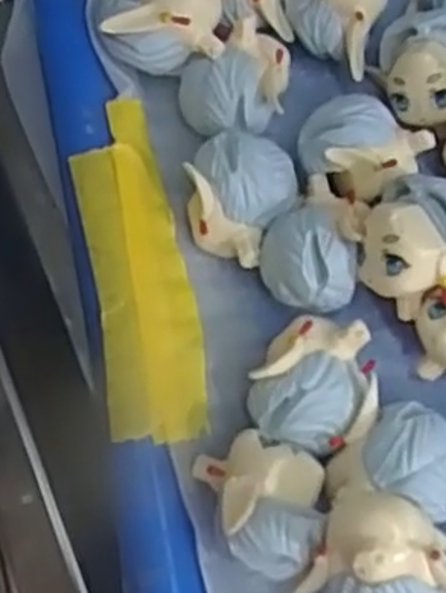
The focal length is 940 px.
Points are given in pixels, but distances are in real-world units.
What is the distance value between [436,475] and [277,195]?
0.221ft

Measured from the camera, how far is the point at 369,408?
0.642 ft

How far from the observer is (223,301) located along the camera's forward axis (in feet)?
0.700

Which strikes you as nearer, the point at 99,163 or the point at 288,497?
the point at 288,497

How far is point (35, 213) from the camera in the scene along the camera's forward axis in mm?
232

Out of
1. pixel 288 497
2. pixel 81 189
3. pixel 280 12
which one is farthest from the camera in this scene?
pixel 280 12

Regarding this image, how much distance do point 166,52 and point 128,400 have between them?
79 mm

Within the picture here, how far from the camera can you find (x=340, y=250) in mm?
200

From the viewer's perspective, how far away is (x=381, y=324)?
0.217m

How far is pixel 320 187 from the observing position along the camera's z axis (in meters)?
0.213

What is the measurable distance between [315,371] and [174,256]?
42 millimetres

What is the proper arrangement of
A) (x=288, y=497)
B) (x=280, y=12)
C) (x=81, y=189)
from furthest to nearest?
(x=280, y=12)
(x=81, y=189)
(x=288, y=497)

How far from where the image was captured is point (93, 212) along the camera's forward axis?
0.669ft

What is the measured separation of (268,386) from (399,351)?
3.7cm

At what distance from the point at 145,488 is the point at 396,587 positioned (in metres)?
0.051

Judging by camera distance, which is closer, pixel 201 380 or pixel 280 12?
pixel 201 380

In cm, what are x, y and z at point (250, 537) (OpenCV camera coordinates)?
(0.5, 4.3, 17.9)

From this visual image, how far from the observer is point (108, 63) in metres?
0.215

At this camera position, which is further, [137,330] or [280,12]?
[280,12]

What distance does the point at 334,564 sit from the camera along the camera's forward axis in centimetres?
17.6

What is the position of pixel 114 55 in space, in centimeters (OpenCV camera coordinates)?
(-2.5, -5.5, 21.4)

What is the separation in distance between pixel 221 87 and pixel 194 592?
0.107 meters

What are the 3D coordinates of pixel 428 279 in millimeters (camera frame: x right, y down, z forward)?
(42, -4, 194)
